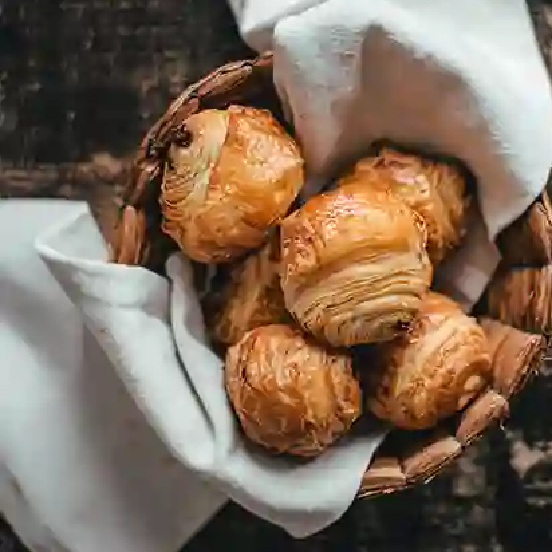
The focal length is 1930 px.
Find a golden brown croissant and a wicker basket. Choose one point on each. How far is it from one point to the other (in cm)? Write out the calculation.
Golden brown croissant: pixel (354, 265), depth ≈ 86.2 cm
Wicker basket: pixel (497, 311), depth ≈ 94.5 cm
Difference across the image ≈ 7.4 cm
Depth difference = 94.5 − 86.2 = 8.3 cm
Total distance = √(difference across the image² + depth difference²) = √(7.4² + 8.3²) = 11.1 cm
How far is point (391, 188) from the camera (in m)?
0.917
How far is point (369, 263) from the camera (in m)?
0.862
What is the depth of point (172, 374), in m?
0.913
